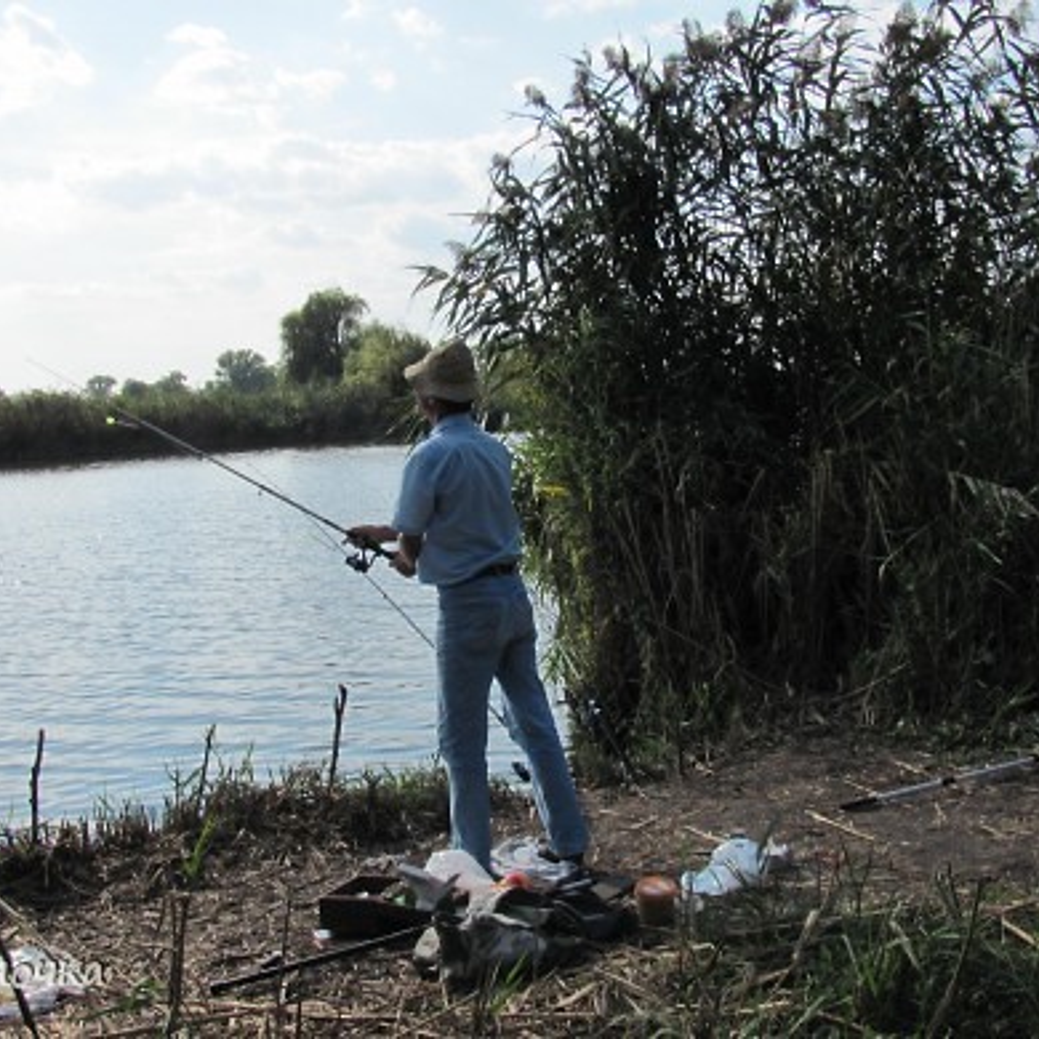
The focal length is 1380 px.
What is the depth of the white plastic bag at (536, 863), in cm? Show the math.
Endpoints: (491, 854), (580, 868)
Physical span ≈ 30.9 cm
Span in the image = √((580 - 491)² + (868 - 854)²) = 90 px
Depth = focal length · physical span / span in the image = 1380 · 30.9 / 90 = 473.8 cm
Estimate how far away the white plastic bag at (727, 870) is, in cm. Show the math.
Endpoints: (681, 892), (788, 846)
Physical span ≈ 36.5 cm
Span in the image = √((788 - 681)² + (892 - 846)²) = 116 px
Depth = focal length · physical span / span in the image = 1380 · 36.5 / 116 = 434.2 cm
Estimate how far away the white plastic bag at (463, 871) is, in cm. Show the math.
Endpoints: (431, 854), (493, 887)
Physical span ≈ 22.2 cm
Span in the image = √((493 - 431)² + (887 - 854)²) = 70 px
Depth = focal length · physical span / span in the image = 1380 · 22.2 / 70 = 437.7 cm
